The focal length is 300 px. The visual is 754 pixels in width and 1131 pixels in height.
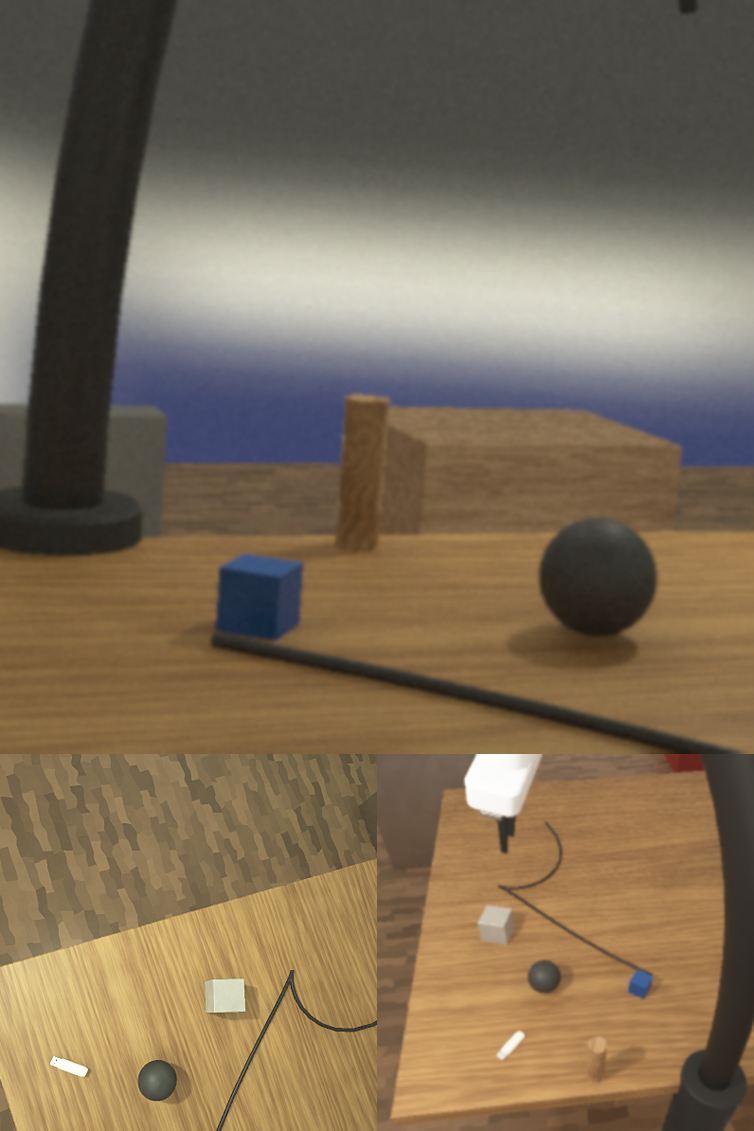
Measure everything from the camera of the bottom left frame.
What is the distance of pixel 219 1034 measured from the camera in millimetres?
479

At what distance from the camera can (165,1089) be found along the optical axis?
0.39 m

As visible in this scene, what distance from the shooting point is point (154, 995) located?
471mm

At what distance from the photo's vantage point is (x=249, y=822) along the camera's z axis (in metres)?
1.56

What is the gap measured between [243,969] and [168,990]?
137mm

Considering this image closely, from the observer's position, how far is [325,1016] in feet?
1.73

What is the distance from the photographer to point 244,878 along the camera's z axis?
1.49 m

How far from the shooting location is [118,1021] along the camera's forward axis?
0.45m

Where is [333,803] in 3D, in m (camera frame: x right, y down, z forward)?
(0.797, -0.750, 1.705)

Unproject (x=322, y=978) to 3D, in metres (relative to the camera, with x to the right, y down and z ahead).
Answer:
(0.247, 0.067, 0.541)

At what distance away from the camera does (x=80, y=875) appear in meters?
1.32

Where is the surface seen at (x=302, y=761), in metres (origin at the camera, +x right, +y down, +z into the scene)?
(0.620, -0.968, 1.716)

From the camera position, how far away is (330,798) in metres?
1.71
